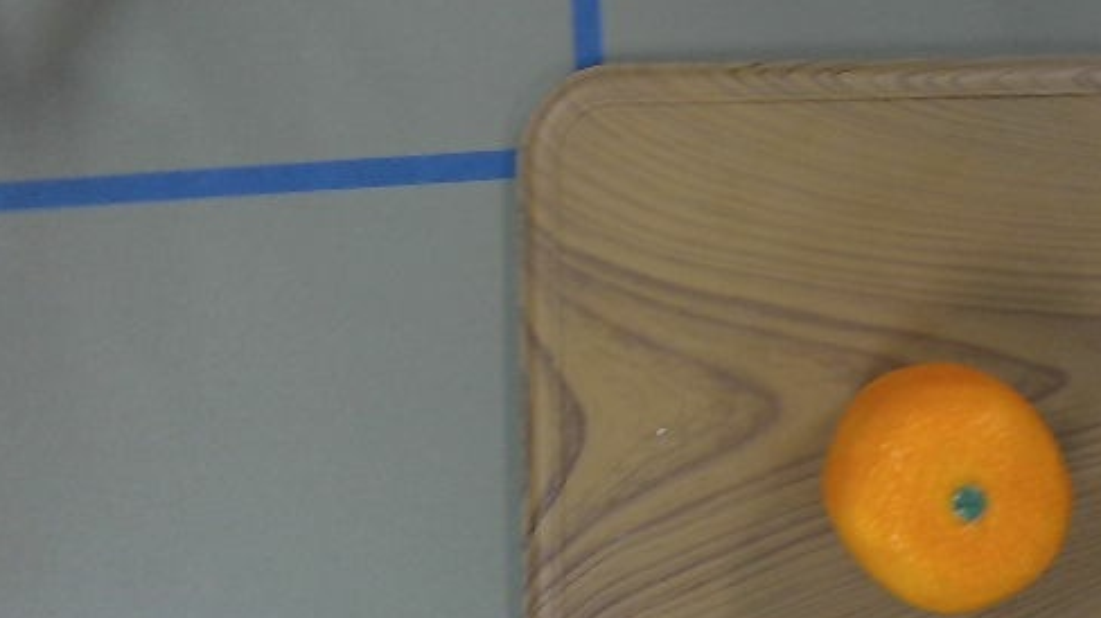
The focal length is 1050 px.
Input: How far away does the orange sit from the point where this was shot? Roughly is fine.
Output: 12 inches
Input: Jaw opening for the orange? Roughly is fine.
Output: 3 inches
